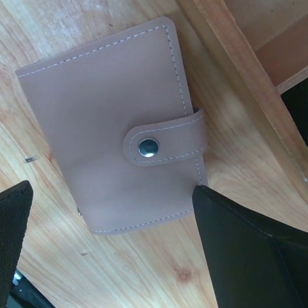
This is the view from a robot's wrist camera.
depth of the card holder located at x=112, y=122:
13 cm
